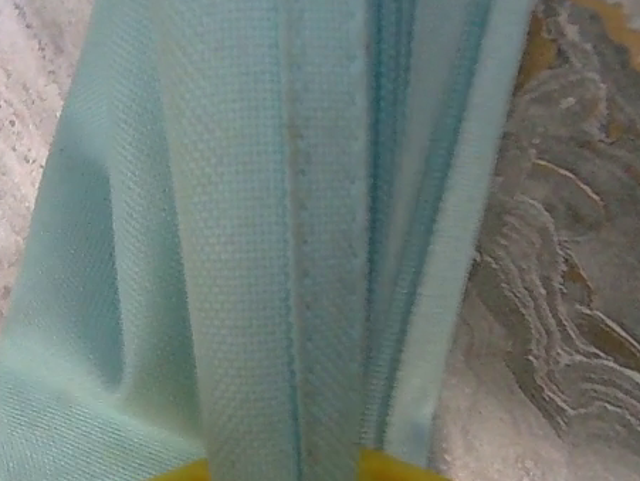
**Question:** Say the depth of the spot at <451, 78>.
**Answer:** 10.3 centimeters

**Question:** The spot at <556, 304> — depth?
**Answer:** 10.6 centimeters

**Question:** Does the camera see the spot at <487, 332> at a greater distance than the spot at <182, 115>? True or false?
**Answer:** true

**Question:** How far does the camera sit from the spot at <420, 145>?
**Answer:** 10.4 centimeters

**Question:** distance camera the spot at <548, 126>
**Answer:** 10.4 centimeters

